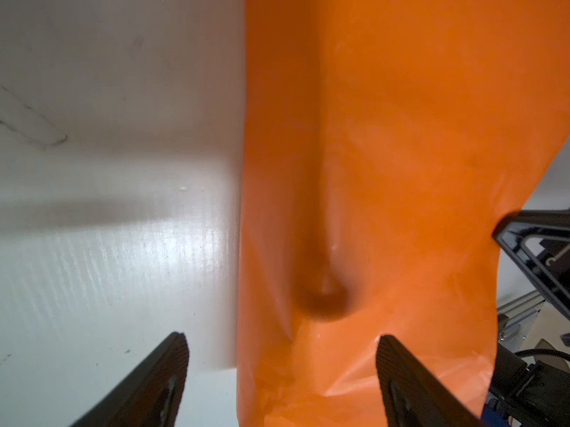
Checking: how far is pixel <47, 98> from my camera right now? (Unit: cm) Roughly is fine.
10 cm

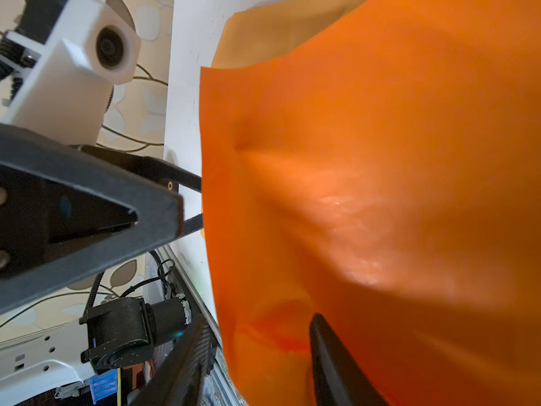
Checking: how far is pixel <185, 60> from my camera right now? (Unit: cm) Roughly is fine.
39 cm

